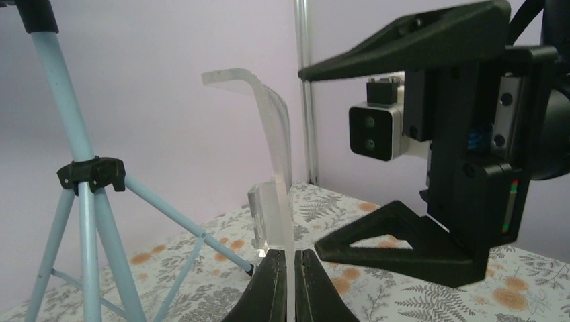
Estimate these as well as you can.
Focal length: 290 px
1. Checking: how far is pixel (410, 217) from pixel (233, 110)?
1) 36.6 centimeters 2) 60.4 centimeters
2
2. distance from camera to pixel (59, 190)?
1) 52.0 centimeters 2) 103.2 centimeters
1
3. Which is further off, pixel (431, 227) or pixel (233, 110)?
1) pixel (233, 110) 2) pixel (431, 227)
1
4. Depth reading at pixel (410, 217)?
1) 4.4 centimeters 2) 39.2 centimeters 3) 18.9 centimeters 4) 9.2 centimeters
3
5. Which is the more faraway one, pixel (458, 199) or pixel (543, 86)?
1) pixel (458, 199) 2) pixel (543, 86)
1
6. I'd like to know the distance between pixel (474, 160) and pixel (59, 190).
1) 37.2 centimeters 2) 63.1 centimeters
2
